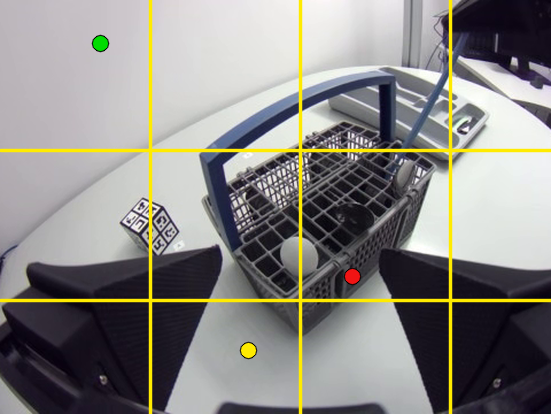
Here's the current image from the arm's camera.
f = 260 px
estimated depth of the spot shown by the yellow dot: 10.4 inches
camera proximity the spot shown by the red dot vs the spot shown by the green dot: the spot shown by the red dot
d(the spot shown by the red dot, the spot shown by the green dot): 26.7 inches
